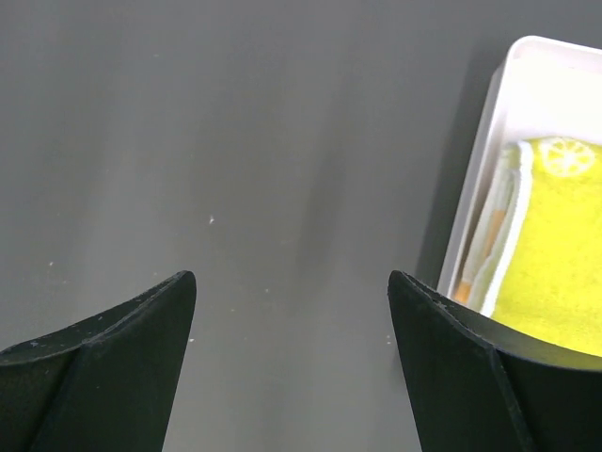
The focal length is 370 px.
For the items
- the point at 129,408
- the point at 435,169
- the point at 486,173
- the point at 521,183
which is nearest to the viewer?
the point at 129,408

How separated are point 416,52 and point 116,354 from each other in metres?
0.32

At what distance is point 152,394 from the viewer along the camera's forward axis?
0.339ft

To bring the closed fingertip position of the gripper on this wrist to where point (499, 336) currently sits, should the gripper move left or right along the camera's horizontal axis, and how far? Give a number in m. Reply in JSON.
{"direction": "right", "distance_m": 0.049}

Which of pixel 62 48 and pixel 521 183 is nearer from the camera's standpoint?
pixel 521 183

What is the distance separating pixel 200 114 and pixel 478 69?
0.788 feet

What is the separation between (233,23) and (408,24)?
0.500ft

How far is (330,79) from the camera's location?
0.32 m

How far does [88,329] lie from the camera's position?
8.6 cm

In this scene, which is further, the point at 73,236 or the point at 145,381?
the point at 73,236

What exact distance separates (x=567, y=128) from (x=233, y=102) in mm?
266

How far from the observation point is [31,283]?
0.33 meters

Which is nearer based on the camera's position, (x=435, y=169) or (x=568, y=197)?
(x=568, y=197)

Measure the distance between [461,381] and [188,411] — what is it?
297 mm

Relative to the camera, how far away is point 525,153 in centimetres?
21.8

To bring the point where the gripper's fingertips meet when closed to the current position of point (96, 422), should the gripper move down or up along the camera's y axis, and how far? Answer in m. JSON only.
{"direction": "down", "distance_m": 0.019}

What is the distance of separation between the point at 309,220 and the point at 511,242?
15.3 centimetres

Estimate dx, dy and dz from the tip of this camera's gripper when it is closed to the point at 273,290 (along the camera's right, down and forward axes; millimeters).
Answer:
(-20, 32, 166)

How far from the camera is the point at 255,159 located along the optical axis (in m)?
0.32

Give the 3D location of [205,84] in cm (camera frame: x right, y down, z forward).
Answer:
(-8.5, -12.8, 32.5)

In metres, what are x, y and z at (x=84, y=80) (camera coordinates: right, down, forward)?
(-0.199, -0.137, 0.335)

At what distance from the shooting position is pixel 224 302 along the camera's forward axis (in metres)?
0.32

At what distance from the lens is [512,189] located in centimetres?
23.0

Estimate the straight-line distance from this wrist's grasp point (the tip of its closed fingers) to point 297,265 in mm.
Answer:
165

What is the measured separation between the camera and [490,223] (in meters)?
0.25

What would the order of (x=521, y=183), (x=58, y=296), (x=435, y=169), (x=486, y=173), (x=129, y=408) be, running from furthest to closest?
(x=58, y=296), (x=435, y=169), (x=486, y=173), (x=521, y=183), (x=129, y=408)

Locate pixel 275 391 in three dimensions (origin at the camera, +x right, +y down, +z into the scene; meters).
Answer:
(-0.022, 0.138, 0.312)
